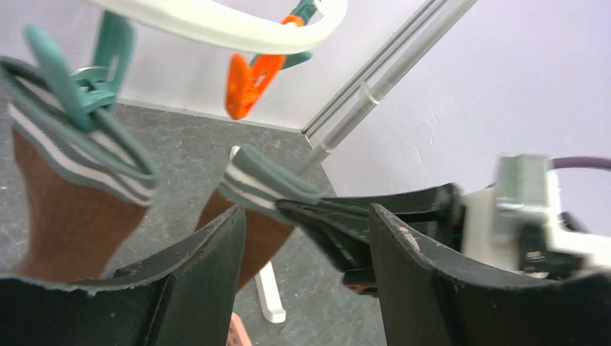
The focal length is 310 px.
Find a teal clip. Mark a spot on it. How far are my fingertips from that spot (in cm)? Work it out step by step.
Where the fingertips would meet: at (306, 212), depth ≈ 14.9 cm
Teal clip: at (86, 88), depth ≈ 12.5 cm
Ahead = object depth - fingertip depth = 12.5 - 14.9 = -2.4 cm
Right of the fingertips ≈ -8.9 cm
Down from the fingertips ≈ -5.3 cm
Straight-line distance = sqrt(ahead^2 + right^2 + down^2) = sqrt((-2.4)^2 + (-8.9)^2 + (-5.3)^2) = 10.6 cm
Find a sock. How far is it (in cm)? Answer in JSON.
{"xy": [88, 171], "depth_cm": 14.7}
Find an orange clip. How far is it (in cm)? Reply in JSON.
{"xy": [248, 79], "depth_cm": 17.8}
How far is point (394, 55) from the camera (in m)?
0.82
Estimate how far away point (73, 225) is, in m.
0.18
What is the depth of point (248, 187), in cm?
24.4
